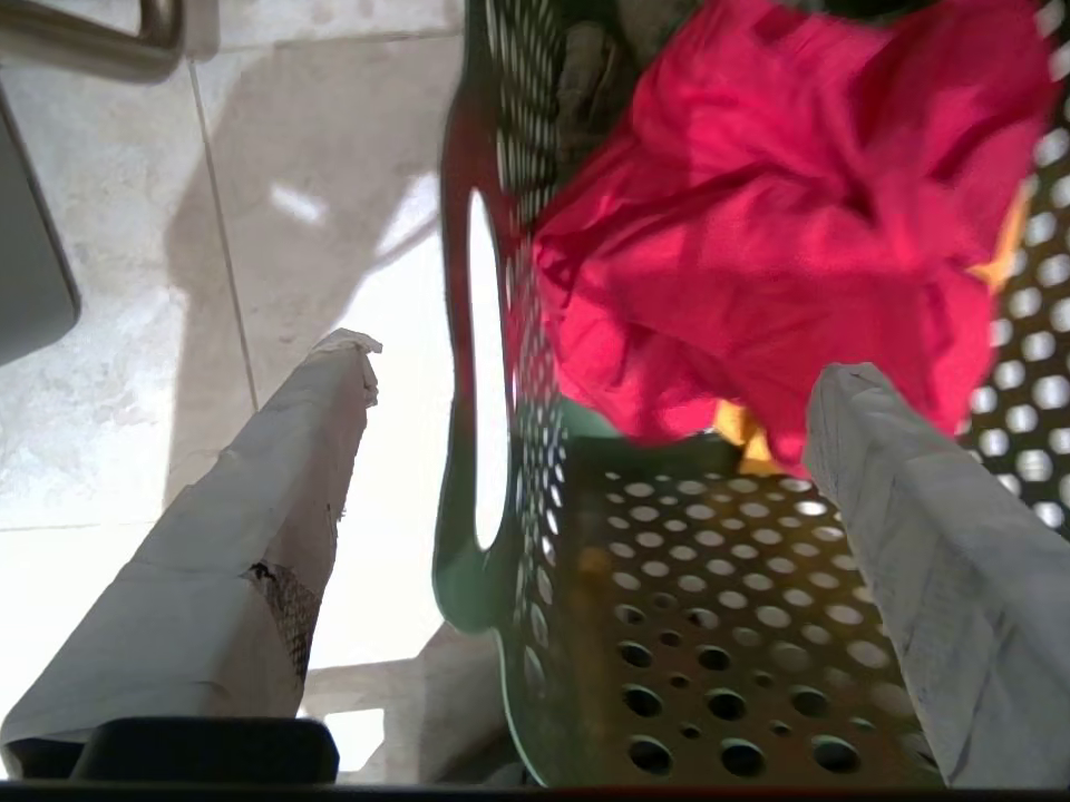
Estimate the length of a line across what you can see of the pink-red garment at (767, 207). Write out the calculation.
Real span ≈ 19.4 cm
Edges: (581, 172), (995, 251)
Apparent span = sqrt((995 - 581)^2 + (251 - 172)^2) = 421 px
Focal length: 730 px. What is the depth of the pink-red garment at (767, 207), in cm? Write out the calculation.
Distance = focal length * real span / apparent span = 730 * 19.4 / 421 = 33.6 cm
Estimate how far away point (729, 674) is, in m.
0.334
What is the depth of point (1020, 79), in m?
0.309
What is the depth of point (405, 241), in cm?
60.0
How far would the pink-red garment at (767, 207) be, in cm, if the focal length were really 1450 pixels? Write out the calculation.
Distance = focal length * real span / apparent span = 1450 * 19.4 / 421 = 66.8 cm
